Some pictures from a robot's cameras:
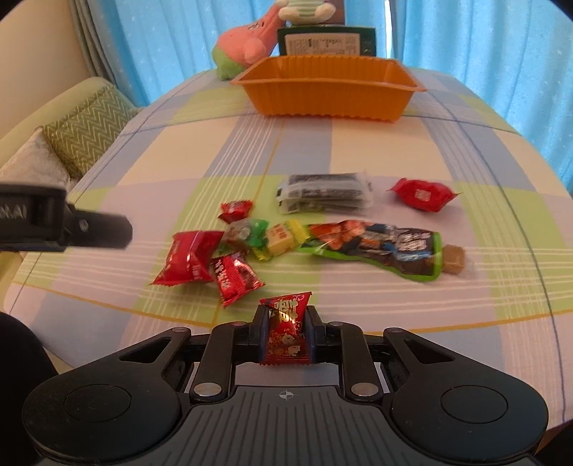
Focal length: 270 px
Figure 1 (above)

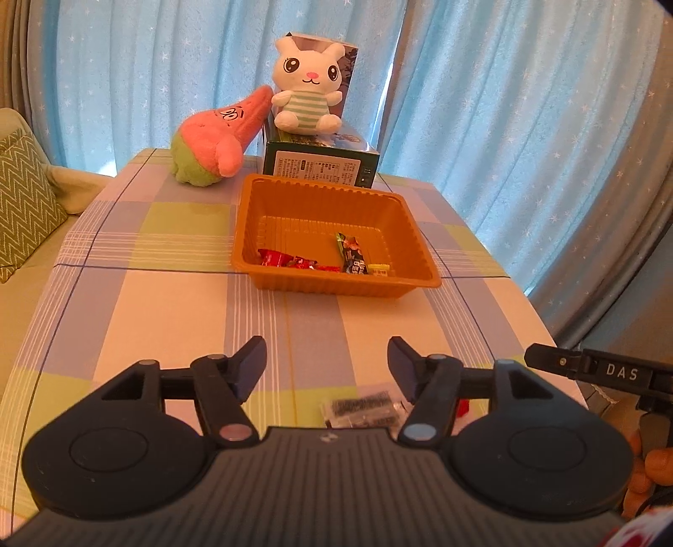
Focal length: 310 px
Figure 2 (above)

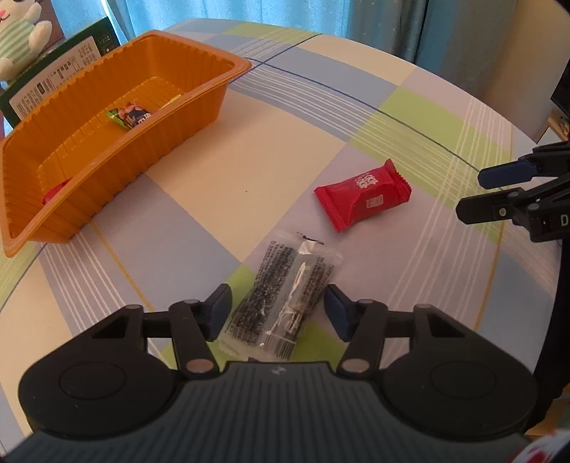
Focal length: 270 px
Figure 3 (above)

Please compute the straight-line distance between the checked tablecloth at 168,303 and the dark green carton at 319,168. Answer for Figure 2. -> 13.2 inches
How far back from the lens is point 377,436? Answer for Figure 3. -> 1.4 inches
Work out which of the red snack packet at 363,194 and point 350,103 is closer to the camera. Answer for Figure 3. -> The red snack packet at 363,194
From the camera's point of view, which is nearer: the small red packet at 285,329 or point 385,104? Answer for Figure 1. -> The small red packet at 285,329
